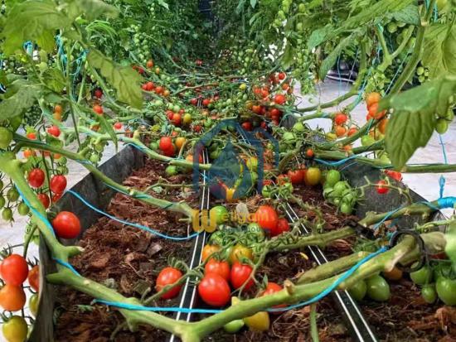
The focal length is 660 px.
1. What's the actual width across the red tomato at column 214, row 290? [centimeters]
4.0 centimeters
2. Can you tell how far the red tomato at column 214, row 290 is from the camera? [centimeters]
74.4 centimeters
